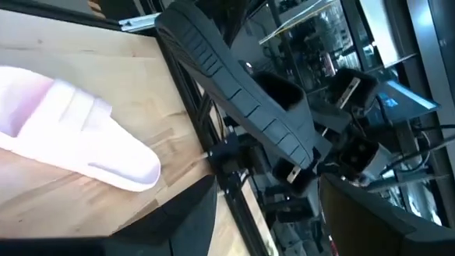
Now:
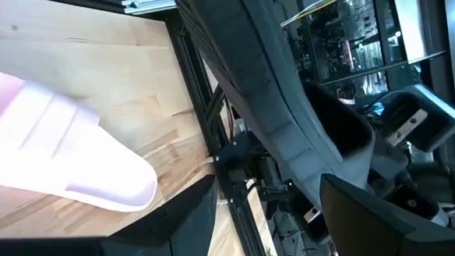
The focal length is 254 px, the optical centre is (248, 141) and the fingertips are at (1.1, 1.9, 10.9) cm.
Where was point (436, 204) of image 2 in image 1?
[377, 144]
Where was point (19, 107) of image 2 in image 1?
[53, 96]
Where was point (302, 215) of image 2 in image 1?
[285, 180]
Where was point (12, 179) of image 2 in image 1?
[48, 155]
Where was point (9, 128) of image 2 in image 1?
[48, 110]
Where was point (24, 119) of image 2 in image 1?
[57, 105]
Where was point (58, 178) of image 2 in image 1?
[83, 155]
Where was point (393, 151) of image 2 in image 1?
[340, 112]
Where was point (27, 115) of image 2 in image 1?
[59, 101]
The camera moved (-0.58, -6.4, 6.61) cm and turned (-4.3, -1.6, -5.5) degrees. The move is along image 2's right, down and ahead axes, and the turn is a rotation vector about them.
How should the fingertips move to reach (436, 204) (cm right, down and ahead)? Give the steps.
Match in image 1: (377, 144)
Lens distortion: small
With the camera's turn undone = (377, 144) rotated by (4.3, 1.6, 5.5) degrees = (386, 138)
Shift in y = 138 - 204 = -66 px
Pixels from centre = 138 - 141 = -3 px
Depth = (focal length * move down - pixels from centre * move ahead) / shift = (254 * (-6.4) - (-3) * 6.61) / (-66) = (-1625.6 - (-19.83)) / (-66) = -1605.77 / (-66) = 24.3 cm
Right of the camera ≈ 18.3 cm
Down from the camera ≈ 6.2 cm
From the fingertips = (right, down, depth) - fingertips = (18.3, 6.2, 24.3) - (1.1, 1.9, 10.9) = (17.2, 4.3, 13.4) cm
Between the fingers? no
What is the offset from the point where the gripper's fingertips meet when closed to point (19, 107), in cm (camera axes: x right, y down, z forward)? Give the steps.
Match in image 1: (53, 96)
Lens distortion: small
With the camera's turn undone = (53, 96) rotated by (4.3, 1.6, 5.5) degrees = (67, 59)
Shift in x = 67 - 19 = 48 px
Pixels from centre = 67 - 248 = -181 px
Depth = (focal length * move right - pixels from centre * move ahead) / shift = (254 * (-0.58) - (-181) * 6.61) / 48 = (-147.32 - (-1196.41)) / 48 = 1049.09 / 48 = 21.9 cm
Right of the camera ≈ -20.0 cm
Down from the camera ≈ -3.0 cm
From the fingertips = (right, down, depth) - fingertips = (-20.0, -3.0, 21.9) - (1.1, 1.9, 10.9) = (-21.1, -4.9, 11.0) cm
Between the fingers? no
